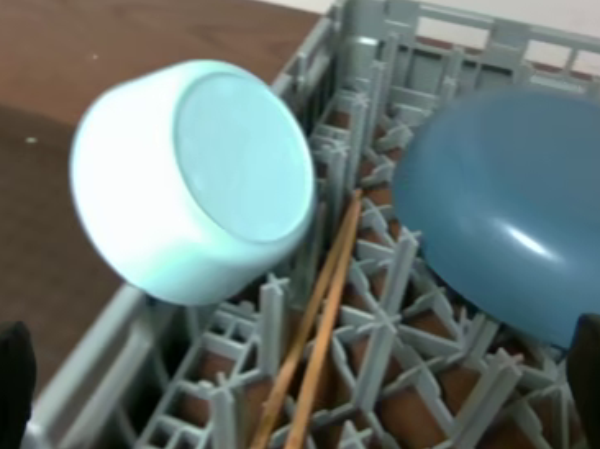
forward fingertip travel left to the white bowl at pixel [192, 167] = 124 mm
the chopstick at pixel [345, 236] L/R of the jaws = right
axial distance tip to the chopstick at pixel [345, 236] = 238 mm
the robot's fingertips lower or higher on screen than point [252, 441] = higher
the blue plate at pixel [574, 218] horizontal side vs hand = right
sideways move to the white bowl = left 44 mm
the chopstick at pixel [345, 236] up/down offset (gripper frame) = down 121 mm
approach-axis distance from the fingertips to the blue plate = 156 mm
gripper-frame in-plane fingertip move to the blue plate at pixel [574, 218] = right 135 mm and down 60 mm
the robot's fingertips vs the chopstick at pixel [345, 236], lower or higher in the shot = lower
